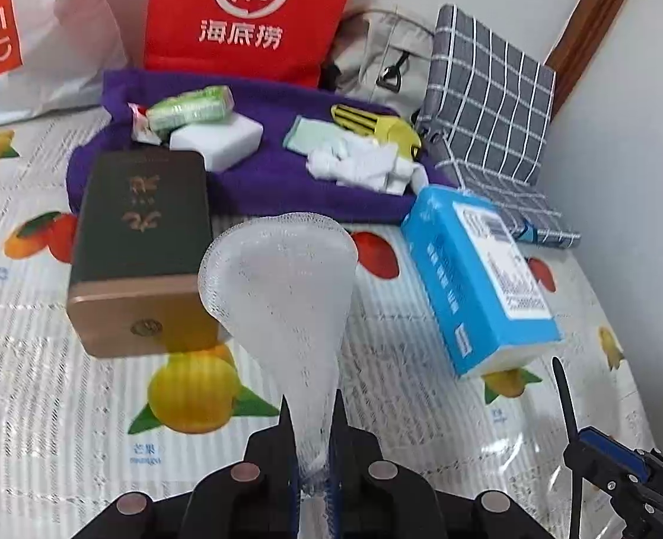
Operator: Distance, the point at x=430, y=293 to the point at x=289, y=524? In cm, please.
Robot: Just about 26.1 centimetres.
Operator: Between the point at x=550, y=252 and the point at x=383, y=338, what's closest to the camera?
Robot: The point at x=383, y=338 is closer to the camera.
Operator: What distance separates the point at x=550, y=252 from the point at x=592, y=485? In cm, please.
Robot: About 32.4 centimetres.
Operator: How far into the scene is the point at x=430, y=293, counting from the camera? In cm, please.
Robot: 30.1 centimetres.
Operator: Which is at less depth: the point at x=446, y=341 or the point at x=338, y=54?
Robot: The point at x=446, y=341, I think.
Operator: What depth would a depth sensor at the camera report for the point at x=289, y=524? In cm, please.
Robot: The depth is 5.9 centimetres.
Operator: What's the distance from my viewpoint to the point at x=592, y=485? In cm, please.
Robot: I'd say 23.6 centimetres.
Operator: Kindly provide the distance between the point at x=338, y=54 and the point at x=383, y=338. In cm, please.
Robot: Roughly 39.0 centimetres.
